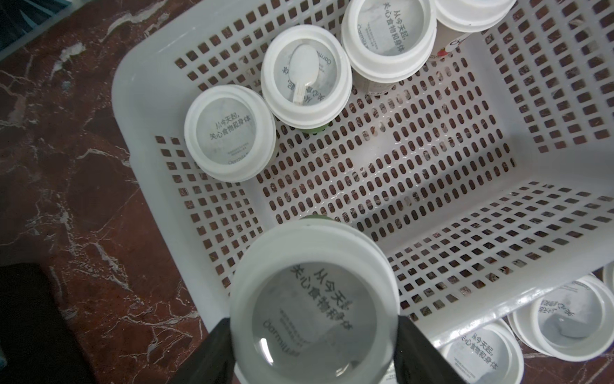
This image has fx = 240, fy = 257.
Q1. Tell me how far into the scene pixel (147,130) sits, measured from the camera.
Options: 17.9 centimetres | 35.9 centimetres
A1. 17.9 centimetres

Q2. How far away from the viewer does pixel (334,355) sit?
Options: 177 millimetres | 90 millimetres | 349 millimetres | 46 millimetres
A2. 90 millimetres

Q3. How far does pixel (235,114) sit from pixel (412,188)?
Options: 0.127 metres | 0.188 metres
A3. 0.188 metres

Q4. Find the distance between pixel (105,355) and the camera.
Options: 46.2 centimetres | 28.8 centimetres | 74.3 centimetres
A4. 28.8 centimetres

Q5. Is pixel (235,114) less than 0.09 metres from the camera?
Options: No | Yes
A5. No

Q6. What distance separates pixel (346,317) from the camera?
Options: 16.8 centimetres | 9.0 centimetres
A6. 9.0 centimetres

